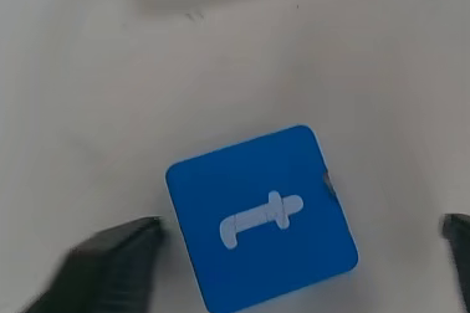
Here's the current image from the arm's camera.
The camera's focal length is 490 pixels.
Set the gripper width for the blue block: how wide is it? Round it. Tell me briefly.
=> Around 3 cm, I'd say.
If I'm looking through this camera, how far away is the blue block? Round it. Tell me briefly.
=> About 9 cm from the camera.
